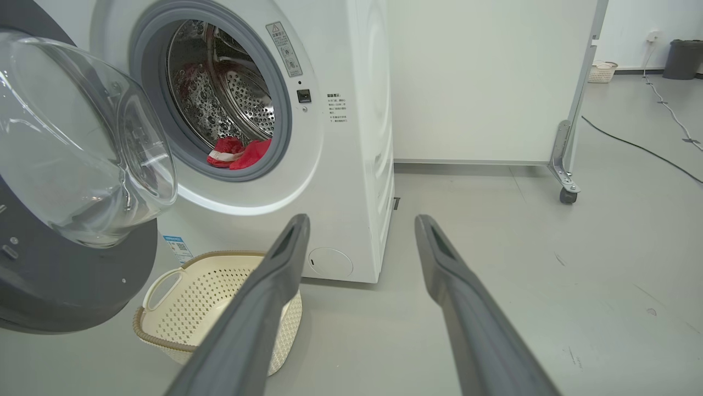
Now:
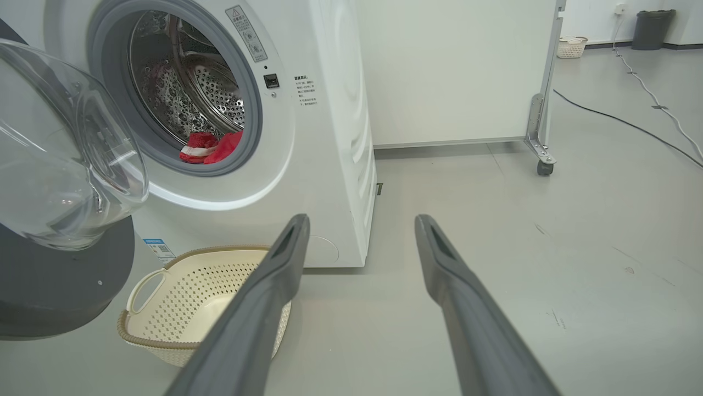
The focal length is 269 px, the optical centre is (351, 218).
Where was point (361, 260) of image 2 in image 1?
[374, 276]
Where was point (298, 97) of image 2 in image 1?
[329, 113]
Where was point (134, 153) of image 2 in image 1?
[166, 155]
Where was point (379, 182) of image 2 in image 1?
[396, 197]
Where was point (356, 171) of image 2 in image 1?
[377, 186]
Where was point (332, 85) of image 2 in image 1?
[363, 104]
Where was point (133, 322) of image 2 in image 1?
[148, 319]
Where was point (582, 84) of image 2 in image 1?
[610, 111]
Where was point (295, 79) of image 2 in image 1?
[328, 96]
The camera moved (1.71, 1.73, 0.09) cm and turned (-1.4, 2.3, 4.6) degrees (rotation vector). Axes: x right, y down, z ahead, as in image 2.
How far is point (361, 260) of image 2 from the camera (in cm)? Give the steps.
Same point in image 1: (374, 276)
Lens distortion: small
Without the rotation = (374, 276) rotated by (1.4, -2.3, -4.6) degrees = (367, 267)
Disparity in y = 267 - 260 = 7 px, too small to triangulate
Depth ~ 62.8 cm
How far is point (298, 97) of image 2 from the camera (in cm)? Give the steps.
Same point in image 1: (329, 113)
Lens distortion: small
Without the rotation = (329, 113) rotated by (1.4, -2.3, -4.6) degrees = (309, 107)
Disparity in x = 309 - 298 = 11 px
Pixels from centre = 309 - 351 = -42 px
Depth = (focal length * move right - pixels from centre * move ahead) / disparity = (269 * 1.71 - (-42) * 0.09) / 11 = (459.99 - (-3.78)) / 11 = 463.77 / 11 = 42.2 cm
